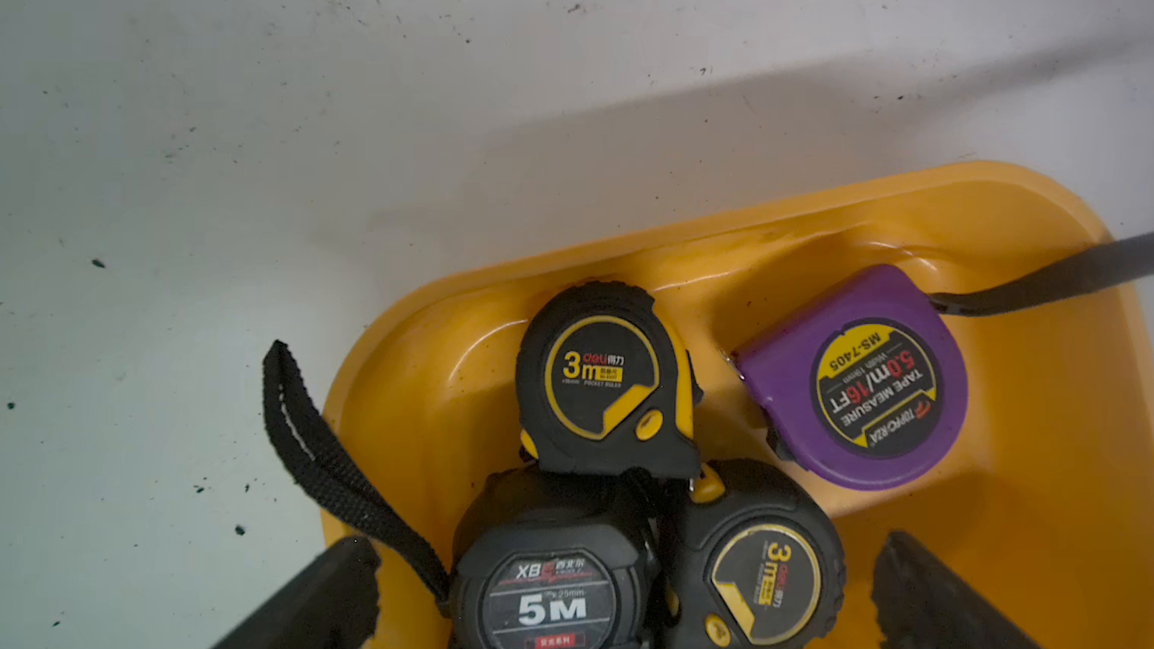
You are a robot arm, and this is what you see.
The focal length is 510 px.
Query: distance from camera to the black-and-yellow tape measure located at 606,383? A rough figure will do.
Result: About 17 centimeters.
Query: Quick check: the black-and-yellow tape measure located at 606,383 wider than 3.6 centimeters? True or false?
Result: True
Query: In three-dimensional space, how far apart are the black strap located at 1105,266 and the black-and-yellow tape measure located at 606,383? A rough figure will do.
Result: It comes to 15 centimeters.
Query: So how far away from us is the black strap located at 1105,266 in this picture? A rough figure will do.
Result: About 15 centimeters from the camera.
